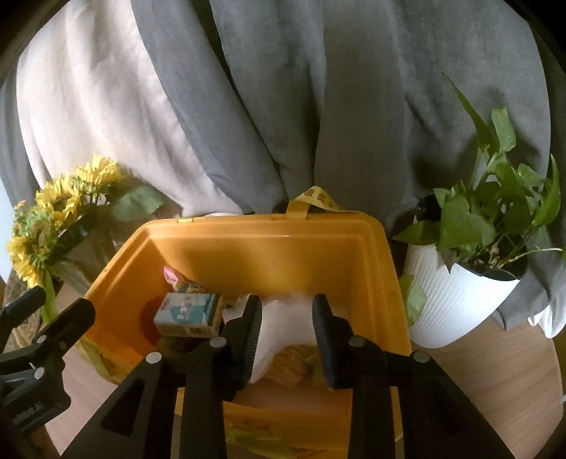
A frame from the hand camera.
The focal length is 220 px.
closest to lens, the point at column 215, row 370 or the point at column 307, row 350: the point at column 215, row 370
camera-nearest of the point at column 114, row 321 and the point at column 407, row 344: the point at column 407, row 344
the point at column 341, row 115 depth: 7.0 in
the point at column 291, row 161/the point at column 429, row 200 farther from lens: the point at column 291, row 161
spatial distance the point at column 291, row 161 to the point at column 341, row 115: 4.3 in
